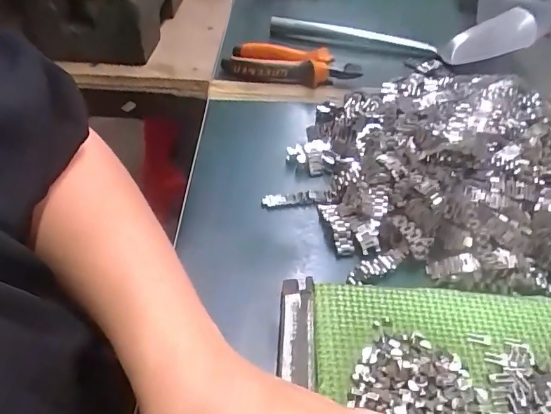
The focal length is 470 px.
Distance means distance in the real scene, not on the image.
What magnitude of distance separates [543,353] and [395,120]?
0.723 ft

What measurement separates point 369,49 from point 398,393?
0.485 metres

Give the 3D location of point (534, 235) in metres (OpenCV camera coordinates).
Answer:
(0.181, 0.020, 0.334)

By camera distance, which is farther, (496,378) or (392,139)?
(392,139)

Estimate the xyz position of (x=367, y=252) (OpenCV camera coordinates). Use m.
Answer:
(0.066, 0.033, 0.336)

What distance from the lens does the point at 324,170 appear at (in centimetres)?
40.4

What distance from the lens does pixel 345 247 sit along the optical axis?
0.338 metres

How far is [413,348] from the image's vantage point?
0.270m

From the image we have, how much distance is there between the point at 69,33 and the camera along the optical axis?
0.556 meters

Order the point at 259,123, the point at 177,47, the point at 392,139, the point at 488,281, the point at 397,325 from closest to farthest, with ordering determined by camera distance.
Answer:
1. the point at 397,325
2. the point at 488,281
3. the point at 392,139
4. the point at 259,123
5. the point at 177,47

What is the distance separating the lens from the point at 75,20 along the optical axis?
0.544 metres

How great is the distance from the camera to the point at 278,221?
1.177 ft

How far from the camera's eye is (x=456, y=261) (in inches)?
12.59

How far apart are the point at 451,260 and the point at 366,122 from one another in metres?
0.164

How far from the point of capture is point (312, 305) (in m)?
0.288

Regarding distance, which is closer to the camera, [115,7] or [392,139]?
[392,139]

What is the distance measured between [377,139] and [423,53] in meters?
0.279

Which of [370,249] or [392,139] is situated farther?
[392,139]

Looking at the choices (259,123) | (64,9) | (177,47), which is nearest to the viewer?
(259,123)

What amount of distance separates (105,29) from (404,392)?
19.81 inches

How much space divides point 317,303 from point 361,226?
0.240 feet

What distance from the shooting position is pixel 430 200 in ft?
1.116

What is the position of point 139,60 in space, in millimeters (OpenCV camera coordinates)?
(-166, -179, 572)
